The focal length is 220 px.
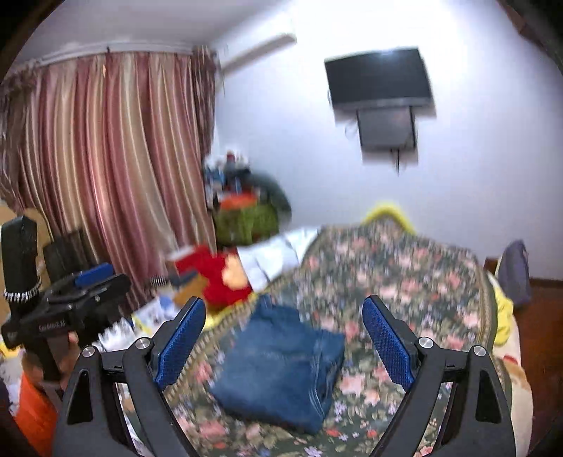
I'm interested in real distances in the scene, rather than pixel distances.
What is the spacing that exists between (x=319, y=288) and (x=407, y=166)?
1.171 m

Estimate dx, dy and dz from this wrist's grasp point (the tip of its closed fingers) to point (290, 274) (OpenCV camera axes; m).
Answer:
(0.025, 0.101, 0.681)

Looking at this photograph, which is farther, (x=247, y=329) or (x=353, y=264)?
(x=353, y=264)

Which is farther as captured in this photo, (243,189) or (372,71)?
(243,189)

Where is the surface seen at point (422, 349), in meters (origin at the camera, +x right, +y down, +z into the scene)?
(0.056, 0.045, 0.065)

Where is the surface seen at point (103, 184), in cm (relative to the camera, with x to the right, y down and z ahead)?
(-139.9, -41.7, 121.0)

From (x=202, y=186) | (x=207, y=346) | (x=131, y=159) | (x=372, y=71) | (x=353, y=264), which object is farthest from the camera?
(x=202, y=186)

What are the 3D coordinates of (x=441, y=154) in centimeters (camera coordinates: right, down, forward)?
(107.6, -56.9, 110.3)

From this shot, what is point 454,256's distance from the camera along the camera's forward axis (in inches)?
24.32

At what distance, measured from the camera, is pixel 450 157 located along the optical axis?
1.070 m

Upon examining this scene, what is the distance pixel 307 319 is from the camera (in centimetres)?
57.3

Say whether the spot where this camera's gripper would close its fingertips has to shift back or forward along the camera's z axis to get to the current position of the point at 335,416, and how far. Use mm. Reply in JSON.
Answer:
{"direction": "forward", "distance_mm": 145}

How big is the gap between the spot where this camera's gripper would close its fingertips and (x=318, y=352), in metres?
0.289

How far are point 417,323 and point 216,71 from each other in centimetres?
273.5

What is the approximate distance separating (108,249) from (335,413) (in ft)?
6.010

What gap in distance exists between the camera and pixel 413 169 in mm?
1274

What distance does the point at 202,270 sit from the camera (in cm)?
80.0

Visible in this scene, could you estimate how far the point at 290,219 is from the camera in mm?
2039

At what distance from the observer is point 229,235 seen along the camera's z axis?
1900mm

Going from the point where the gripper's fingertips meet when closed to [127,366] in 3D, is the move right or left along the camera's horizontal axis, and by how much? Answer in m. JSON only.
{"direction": "left", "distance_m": 0.059}

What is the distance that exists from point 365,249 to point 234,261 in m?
0.521

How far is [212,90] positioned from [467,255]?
2.578m

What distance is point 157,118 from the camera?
1.509 metres

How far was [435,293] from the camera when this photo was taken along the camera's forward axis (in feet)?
1.567

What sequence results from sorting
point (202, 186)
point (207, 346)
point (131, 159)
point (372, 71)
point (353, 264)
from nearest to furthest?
point (207, 346) → point (353, 264) → point (372, 71) → point (131, 159) → point (202, 186)

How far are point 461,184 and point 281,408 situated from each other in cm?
161.2

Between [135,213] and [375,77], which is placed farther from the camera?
[135,213]
